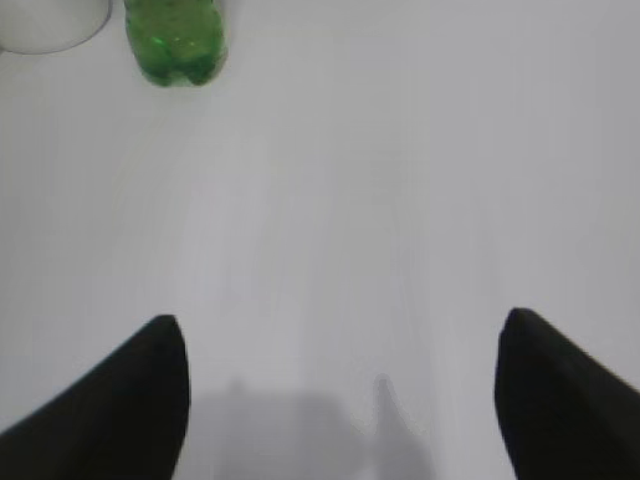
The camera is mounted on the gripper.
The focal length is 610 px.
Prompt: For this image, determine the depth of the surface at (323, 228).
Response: About 30.7 centimeters.

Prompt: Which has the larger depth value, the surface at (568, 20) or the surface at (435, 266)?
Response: The surface at (568, 20).

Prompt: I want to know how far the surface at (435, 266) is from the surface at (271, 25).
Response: About 20.7 centimeters.

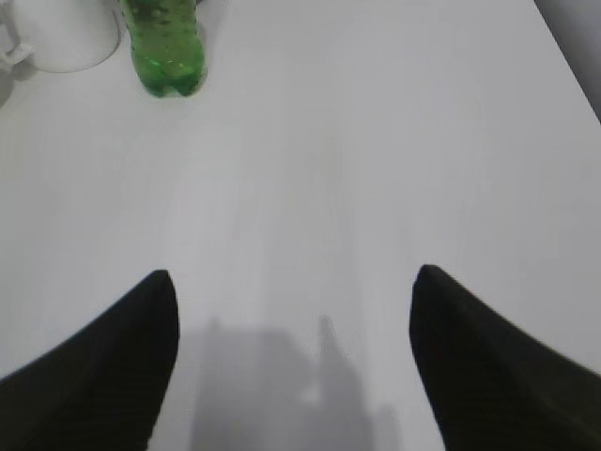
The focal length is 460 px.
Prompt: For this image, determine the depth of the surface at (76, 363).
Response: About 7.8 centimeters.

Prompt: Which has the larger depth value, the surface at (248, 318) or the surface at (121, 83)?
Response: The surface at (121, 83).

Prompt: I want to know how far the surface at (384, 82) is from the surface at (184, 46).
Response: About 16.5 centimeters.

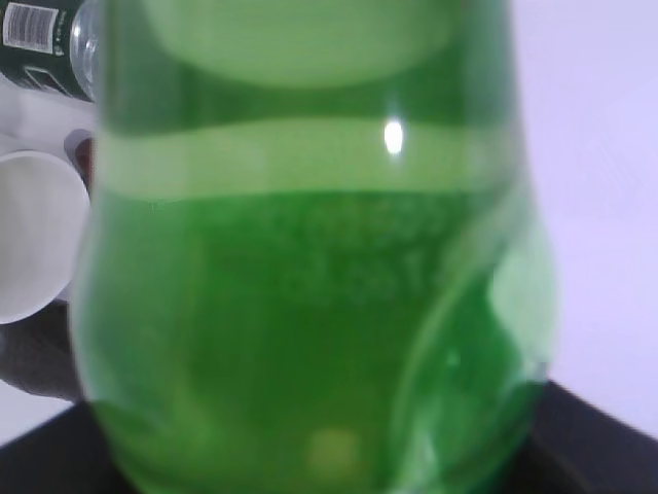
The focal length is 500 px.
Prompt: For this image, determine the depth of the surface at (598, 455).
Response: About 6.1 centimeters.

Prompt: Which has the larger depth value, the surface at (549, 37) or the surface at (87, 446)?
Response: The surface at (549, 37).

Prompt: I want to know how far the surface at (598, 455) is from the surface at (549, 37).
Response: About 32.2 centimeters.

